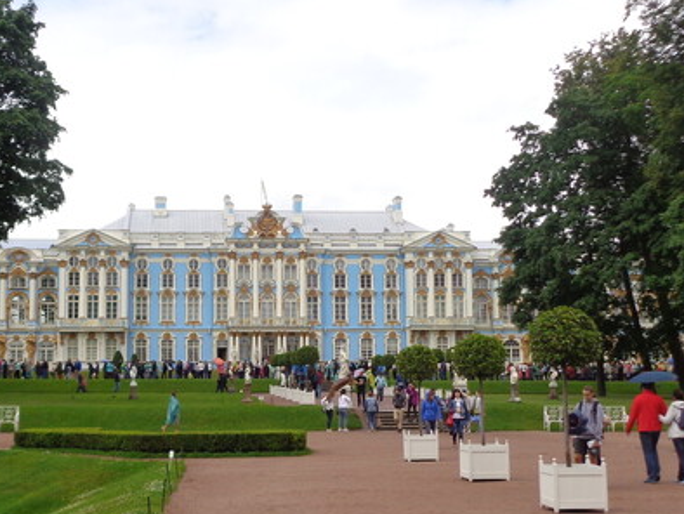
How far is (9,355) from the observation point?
7629cm

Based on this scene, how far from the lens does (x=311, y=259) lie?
79.5 metres

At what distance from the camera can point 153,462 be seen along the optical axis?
19.9 m

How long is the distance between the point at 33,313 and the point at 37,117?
47.0 m

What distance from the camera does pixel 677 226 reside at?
30.9 meters

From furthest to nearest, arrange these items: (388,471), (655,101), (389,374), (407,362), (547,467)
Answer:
1. (389,374)
2. (655,101)
3. (407,362)
4. (388,471)
5. (547,467)

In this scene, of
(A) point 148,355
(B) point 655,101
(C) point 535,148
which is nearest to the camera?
(B) point 655,101

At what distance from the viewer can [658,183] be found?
34.2m

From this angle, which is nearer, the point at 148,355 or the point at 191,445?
the point at 191,445

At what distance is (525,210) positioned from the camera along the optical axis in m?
40.6

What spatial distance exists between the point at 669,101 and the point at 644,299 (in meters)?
8.19

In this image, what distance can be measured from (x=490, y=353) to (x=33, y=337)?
2392 inches

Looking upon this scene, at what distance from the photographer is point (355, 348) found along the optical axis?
79533 mm

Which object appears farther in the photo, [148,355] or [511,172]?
[148,355]

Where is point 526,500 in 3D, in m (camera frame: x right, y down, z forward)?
(2.57, 3.42, 13.89)

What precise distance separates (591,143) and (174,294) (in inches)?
1821

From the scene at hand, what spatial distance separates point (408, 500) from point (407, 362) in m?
13.5

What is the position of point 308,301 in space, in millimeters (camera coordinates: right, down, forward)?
(-2801, 3608, 79202)

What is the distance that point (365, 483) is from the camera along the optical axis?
1621cm

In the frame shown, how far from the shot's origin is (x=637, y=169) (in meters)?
38.8

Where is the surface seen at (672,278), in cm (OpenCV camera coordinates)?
(1046, 71, 3196)

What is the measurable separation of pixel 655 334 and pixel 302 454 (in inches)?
819

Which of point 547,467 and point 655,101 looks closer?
point 547,467
